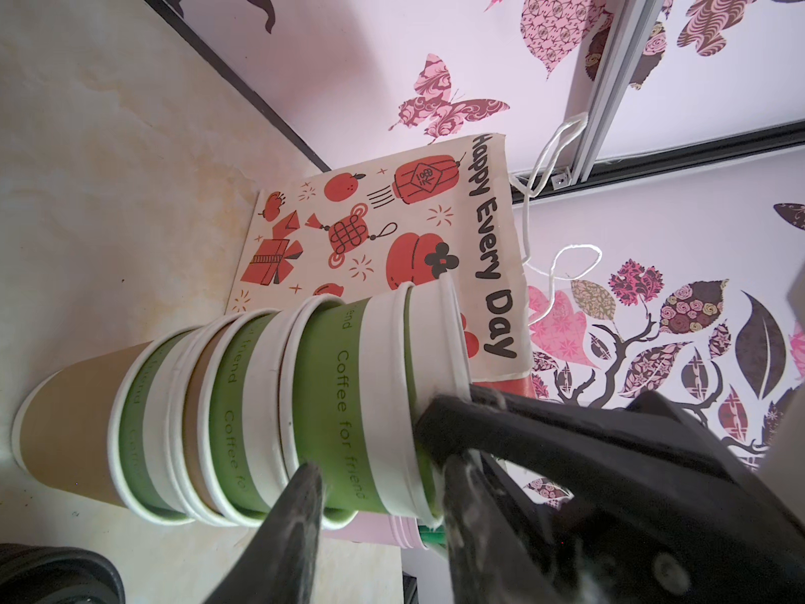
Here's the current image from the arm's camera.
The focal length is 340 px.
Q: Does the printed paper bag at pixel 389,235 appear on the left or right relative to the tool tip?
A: Right.
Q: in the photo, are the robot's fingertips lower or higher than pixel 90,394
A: Lower.
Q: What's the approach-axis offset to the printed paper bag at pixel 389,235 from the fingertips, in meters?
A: 0.211 m.
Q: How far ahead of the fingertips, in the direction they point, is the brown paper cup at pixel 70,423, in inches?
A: 1.9 in.
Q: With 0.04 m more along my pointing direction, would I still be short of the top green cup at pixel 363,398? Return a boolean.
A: False
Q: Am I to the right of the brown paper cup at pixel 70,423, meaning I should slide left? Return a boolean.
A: True
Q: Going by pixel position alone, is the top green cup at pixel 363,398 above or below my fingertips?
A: Above.
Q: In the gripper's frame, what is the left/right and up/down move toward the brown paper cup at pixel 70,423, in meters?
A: Left by 0.137 m, down by 0.031 m.
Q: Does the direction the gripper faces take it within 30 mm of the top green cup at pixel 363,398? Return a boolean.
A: True
